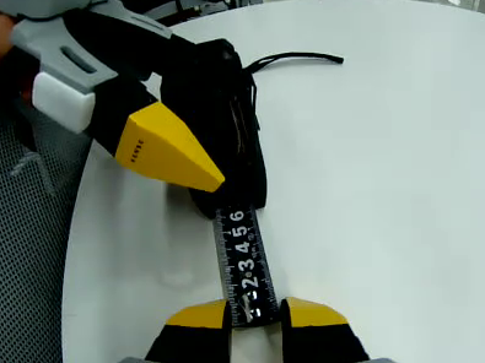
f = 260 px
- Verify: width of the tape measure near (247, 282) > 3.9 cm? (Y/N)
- N
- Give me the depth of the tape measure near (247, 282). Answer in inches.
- Roughly 4.7 in from the viewpoint.
